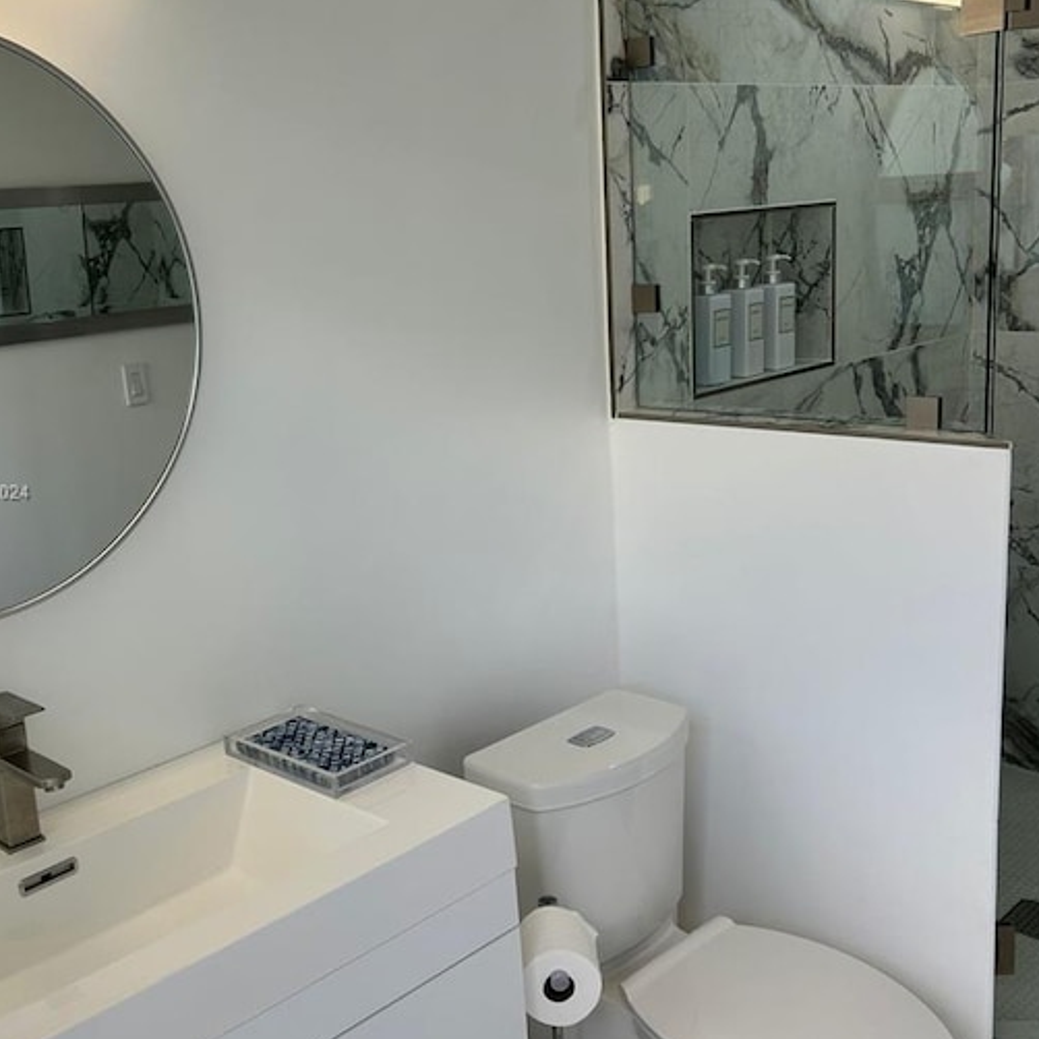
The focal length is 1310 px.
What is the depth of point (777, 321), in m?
2.39
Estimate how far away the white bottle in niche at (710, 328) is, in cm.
242.6
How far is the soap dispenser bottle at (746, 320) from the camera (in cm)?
240.4
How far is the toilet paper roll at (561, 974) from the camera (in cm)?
184.1
